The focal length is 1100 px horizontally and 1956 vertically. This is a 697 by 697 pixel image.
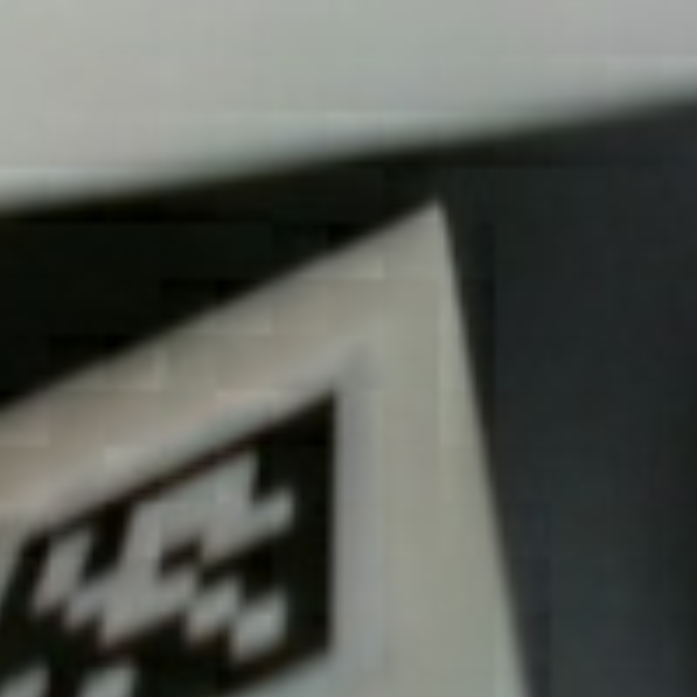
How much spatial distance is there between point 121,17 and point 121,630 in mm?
25

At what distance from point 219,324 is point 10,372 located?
0.02 m

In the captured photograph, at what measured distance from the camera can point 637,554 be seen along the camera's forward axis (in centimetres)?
8.7

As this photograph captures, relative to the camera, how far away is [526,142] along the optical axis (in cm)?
8.1

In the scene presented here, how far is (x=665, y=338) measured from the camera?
0.08 m

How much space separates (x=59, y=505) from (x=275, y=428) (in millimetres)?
14

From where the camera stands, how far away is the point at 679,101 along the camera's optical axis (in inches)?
3.17

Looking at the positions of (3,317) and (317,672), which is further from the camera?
(3,317)

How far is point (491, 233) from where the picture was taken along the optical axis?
82 millimetres

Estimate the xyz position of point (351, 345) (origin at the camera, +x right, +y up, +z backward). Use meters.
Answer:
(0.000, 0.000, -0.070)

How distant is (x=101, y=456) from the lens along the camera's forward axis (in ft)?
0.24

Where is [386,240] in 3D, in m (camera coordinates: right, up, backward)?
(0.003, 0.004, -0.081)

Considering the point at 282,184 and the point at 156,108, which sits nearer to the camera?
the point at 156,108

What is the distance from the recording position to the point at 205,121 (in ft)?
0.12

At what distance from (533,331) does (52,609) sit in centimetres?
3.9

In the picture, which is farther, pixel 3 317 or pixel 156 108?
pixel 3 317

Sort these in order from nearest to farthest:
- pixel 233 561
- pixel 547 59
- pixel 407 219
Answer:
pixel 547 59, pixel 233 561, pixel 407 219

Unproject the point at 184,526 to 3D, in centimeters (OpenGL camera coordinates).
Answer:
(-0.9, -0.6, -6.2)

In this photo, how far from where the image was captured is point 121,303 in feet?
0.27

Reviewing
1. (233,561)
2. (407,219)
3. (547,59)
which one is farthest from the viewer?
(407,219)

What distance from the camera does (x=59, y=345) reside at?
3.30 inches
